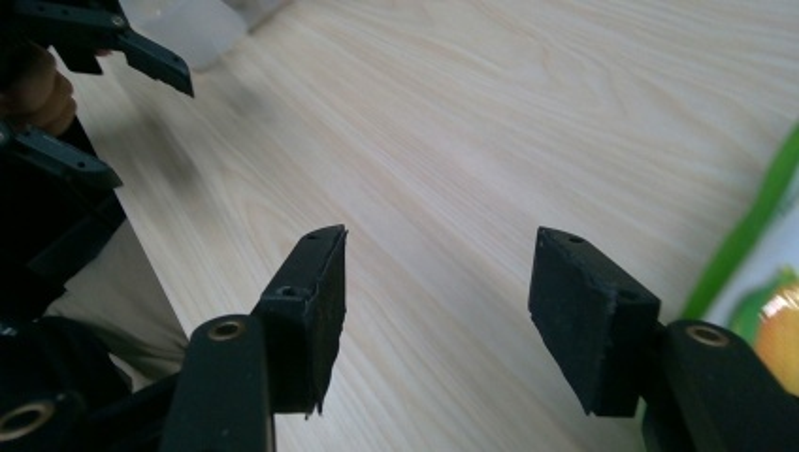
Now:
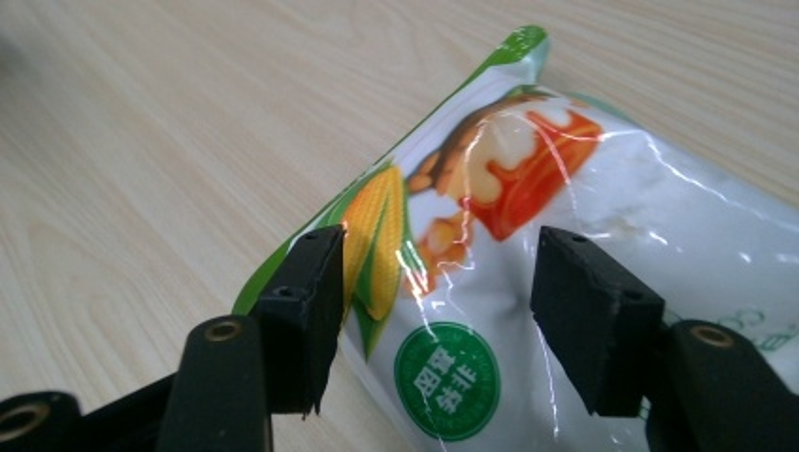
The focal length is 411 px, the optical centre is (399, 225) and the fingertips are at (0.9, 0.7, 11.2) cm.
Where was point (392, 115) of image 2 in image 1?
[599, 153]
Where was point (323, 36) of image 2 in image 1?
[519, 83]
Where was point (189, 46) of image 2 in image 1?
[395, 94]
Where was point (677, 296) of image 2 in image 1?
out of view
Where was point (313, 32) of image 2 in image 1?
[510, 80]
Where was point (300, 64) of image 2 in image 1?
[501, 108]
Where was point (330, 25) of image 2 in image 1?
[525, 72]
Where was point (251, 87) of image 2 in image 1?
[457, 128]
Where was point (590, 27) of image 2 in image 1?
out of view
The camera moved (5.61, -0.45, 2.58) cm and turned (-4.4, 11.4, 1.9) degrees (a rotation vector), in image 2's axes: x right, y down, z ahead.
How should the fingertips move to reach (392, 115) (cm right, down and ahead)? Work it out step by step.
Match in image 1: (599, 153)
Lens distortion: small
With the camera's turn undone = (599, 153) rotated by (4.4, -11.4, -1.9) degrees = (505, 121)
Disparity in x = 505 - 392 = 113 px
Pixels from centre = 505 - 399 = 106 px
Depth = (focal length * move right - pixels from centre * move ahead) / disparity = (411 * 5.61 - 106 * 2.58) / 113 = (2305.71 - 273.48) / 113 = 2032.23 / 113 = 18.0 cm
Right of the camera = (x - centre x) * depth / focal length = (392 - 399) * 18.0 / 411 = -0.3 cm
Down from the camera = (y - centre y) * depth / focal length = (115 - 225) * 18.0 / 411 = -4.8 cm
Offset = (right, down, depth) - fingertips = (-0.3, -4.8, 18.0) - (0.9, 0.7, 11.2) = (-1.2, -5.5, 6.8) cm
Would closing now pinch that exact spot? no
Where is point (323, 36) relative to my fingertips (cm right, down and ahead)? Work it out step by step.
Match in image 1: (519, 83)
Lens distortion: small
With the camera's turn undone = (519, 83) rotated by (4.4, -11.4, -1.9) degrees = (431, 50)
Disparity in x = 431 - 323 = 108 px
Pixels from centre = 431 - 399 = 32 px
Depth = (focal length * move right - pixels from centre * move ahead) / disparity = (411 * 5.61 - 32 * 2.58) / 108 = (2305.71 - 82.56) / 108 = 2223.15 / 108 = 20.6 cm
Right of the camera = (x - centre x) * depth / focal length = (323 - 399) * 20.6 / 411 = -3.8 cm
Down from the camera = (y - centre y) * depth / focal length = (36 - 225) * 20.6 / 411 = -9.5 cm
Offset = (right, down, depth) - fingertips = (-3.8, -9.5, 20.6) - (0.9, 0.7, 11.2) = (-4.7, -10.2, 9.4) cm
Would closing now pinch that exact spot? no
